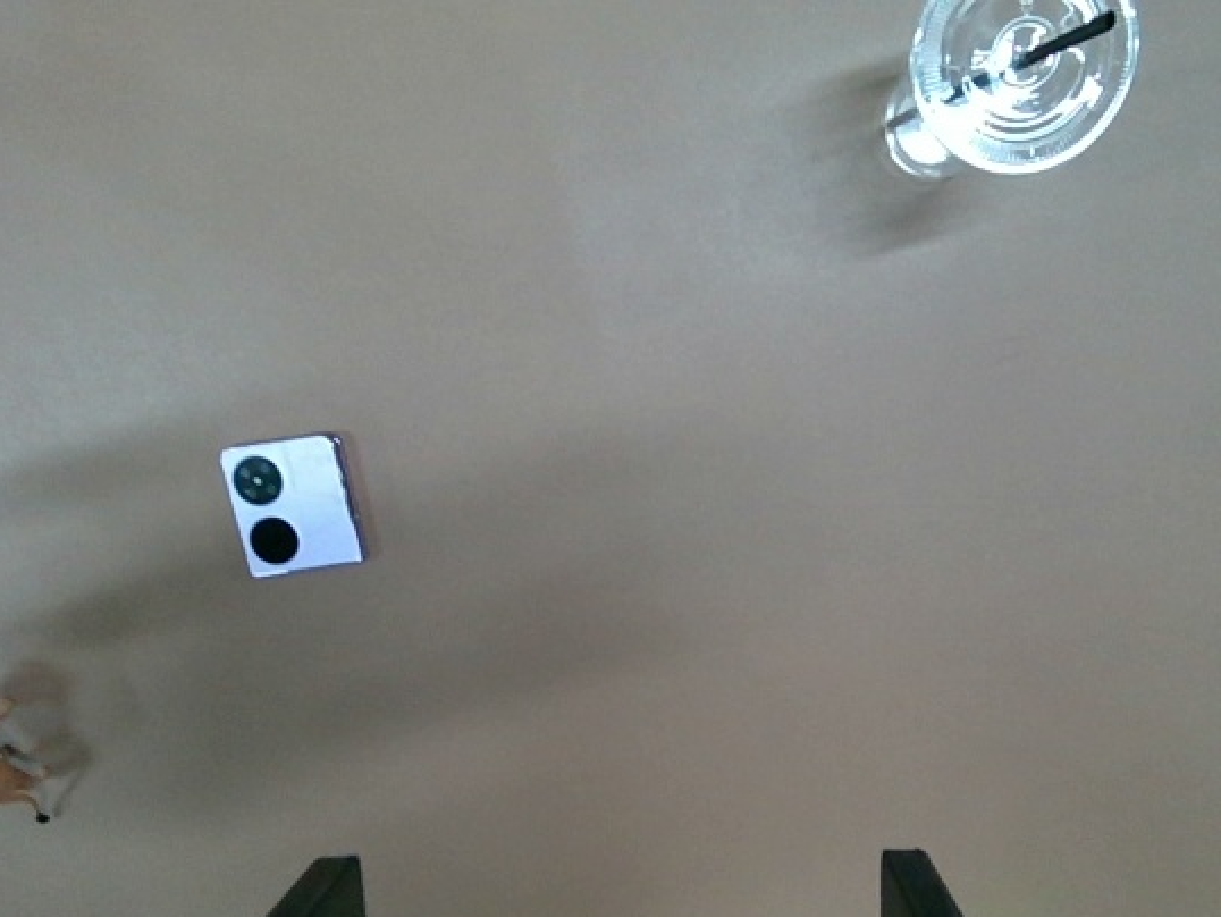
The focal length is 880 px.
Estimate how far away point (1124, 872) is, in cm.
63.7
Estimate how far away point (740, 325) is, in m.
0.542
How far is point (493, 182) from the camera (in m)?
0.521
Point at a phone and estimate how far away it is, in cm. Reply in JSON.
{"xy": [293, 505], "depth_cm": 55.3}
